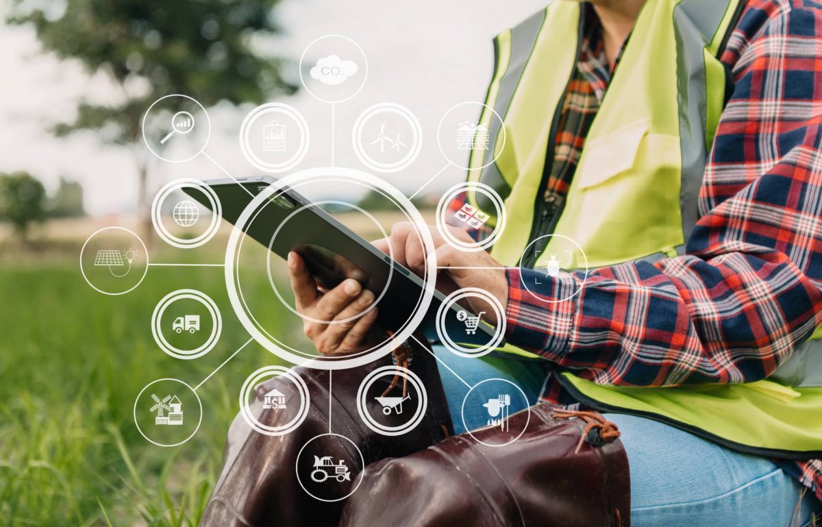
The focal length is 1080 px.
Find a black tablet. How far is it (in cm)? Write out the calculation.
Position in the image: (331, 252)
Edge pixels: (208, 181), (484, 344)
Span in the image = sqrt((484 - 208)^2 + (344 - 181)^2) = 321 px
Real span ≈ 24.0 cm
Depth = focal length * real span / span in the image = 1080 * 24.0 / 321 = 80.7 cm
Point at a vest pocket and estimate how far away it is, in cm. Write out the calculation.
Position in the image: (625, 197)
Edge pixels: (597, 266), (650, 134)
Span in the image = sqrt((650 - 597)^2 + (266 - 134)^2) = 142 px
Real span ≈ 11.5 cm
Depth = focal length * real span / span in the image = 1080 * 11.5 / 142 = 87.5 cm
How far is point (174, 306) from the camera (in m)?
0.884
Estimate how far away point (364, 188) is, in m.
0.865
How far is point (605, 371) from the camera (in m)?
0.813
